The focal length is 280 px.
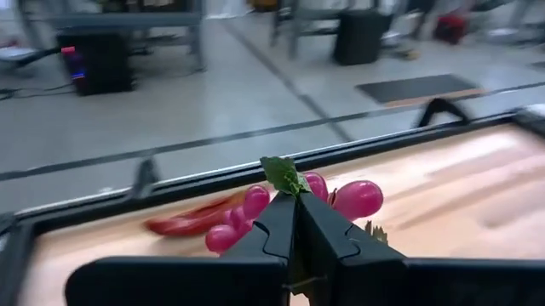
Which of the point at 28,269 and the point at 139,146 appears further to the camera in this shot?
the point at 139,146

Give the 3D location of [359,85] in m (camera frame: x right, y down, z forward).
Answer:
(0.882, -0.721, 2.840)

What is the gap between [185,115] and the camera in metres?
2.10

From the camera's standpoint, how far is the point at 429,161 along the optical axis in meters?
0.47

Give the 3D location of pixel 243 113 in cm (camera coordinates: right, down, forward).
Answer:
(-24.7, -33.2, 219.3)

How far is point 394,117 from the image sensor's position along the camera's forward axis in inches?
92.20

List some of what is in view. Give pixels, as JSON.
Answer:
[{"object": "green leaf", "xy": [281, 173]}, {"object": "grapes", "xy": [353, 197]}]

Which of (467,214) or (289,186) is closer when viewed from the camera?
(289,186)

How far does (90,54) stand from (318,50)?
8.743 ft

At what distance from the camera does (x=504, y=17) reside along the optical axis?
4.37m

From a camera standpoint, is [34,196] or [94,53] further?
[94,53]

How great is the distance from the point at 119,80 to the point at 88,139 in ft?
2.28

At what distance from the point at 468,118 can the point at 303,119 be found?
1670 mm

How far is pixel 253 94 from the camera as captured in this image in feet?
8.12

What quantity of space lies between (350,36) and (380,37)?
0.46m

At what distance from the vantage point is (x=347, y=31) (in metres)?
3.08

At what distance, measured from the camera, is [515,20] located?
433.4 centimetres

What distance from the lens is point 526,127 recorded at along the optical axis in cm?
57.8
